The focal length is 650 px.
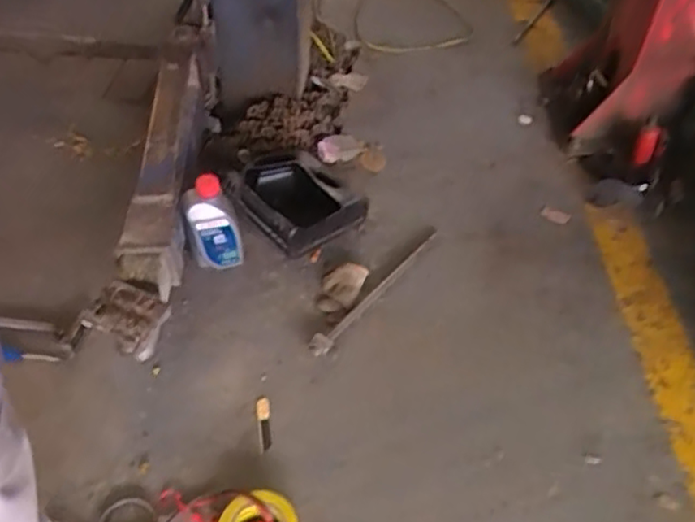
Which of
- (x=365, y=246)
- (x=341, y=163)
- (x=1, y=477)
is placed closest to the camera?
(x=1, y=477)

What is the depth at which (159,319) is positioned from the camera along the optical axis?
3.367ft

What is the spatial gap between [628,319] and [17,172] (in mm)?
1471

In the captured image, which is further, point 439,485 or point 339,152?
point 339,152

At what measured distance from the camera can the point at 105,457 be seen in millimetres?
1049

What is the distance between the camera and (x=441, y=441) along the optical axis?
1.129m

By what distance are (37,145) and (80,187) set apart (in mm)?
244

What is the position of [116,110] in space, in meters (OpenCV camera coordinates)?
(-0.568, -0.370, 1.588)

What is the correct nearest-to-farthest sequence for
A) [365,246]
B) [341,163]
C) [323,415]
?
[323,415], [365,246], [341,163]

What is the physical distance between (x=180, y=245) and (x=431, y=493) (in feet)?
2.192

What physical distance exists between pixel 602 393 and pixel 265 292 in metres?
0.672

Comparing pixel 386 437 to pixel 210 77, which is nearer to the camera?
pixel 386 437

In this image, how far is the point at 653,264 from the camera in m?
1.433

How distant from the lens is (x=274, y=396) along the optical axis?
3.738 ft

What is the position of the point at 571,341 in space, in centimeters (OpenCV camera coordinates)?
(44.3, 16.0, 127.7)

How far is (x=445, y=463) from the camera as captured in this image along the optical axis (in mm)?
1091

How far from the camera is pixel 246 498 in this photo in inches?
38.20

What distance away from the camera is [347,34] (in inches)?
72.38

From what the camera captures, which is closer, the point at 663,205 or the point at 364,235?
the point at 364,235

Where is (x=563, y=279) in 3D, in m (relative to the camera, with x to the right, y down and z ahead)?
(0.454, 0.038, 1.359)

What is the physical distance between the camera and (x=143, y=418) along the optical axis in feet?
3.512

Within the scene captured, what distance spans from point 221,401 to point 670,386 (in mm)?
824

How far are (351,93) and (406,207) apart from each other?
40.1 centimetres
